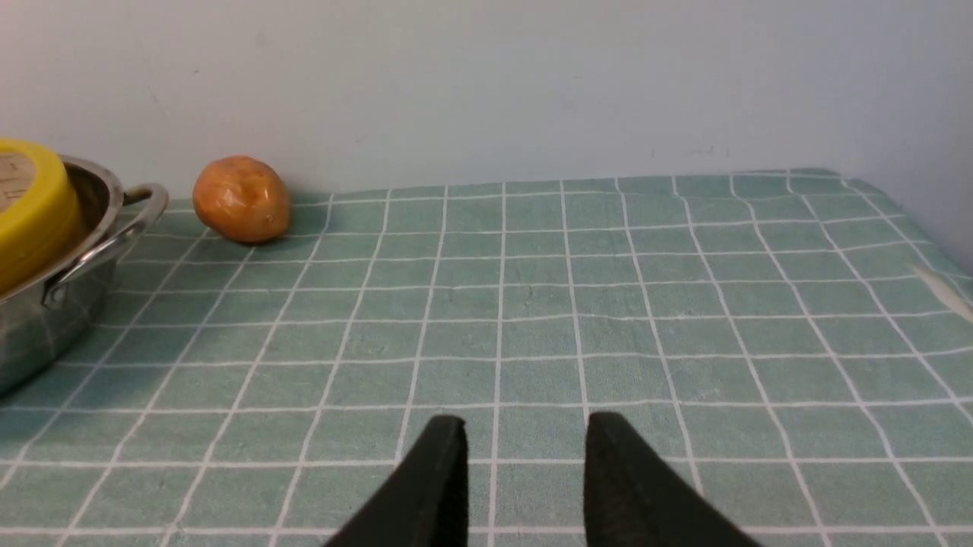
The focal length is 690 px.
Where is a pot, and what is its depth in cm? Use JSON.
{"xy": [46, 320], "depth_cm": 37.6}
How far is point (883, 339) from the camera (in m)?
0.388
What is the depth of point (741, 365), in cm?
37.3
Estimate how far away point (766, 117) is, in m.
0.543
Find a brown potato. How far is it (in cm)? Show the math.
Location: (242, 199)
Edges: (198, 177), (289, 222)
Size in the image = √((289 - 198)² + (222 - 177)²) = 102 px
Actual size ≈ 7.2 cm
Distance from the camera = focal length × actual size / size in the image = 690 × 7.2 / 102 = 48.7 cm
